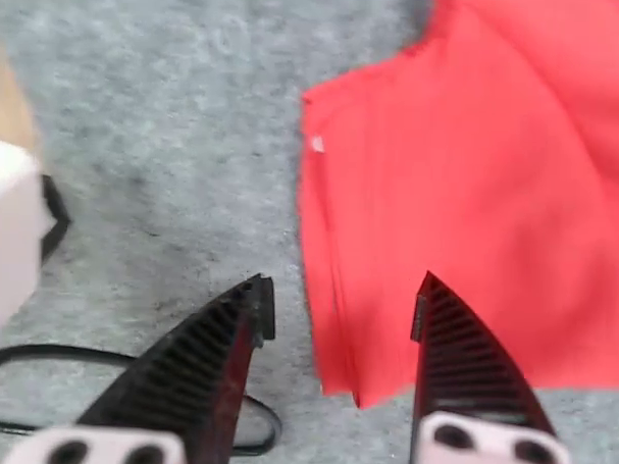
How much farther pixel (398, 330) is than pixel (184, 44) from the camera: 3.9 centimetres.
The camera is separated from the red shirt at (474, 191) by 13.7 centimetres.
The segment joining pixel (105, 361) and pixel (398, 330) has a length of 10.6 centimetres.
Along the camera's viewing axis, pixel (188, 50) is 12.1 centimetres out.
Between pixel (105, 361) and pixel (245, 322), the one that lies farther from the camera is pixel (105, 361).
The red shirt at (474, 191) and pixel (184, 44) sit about 9.1 centimetres from each other.
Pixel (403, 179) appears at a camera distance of 13.6 centimetres.
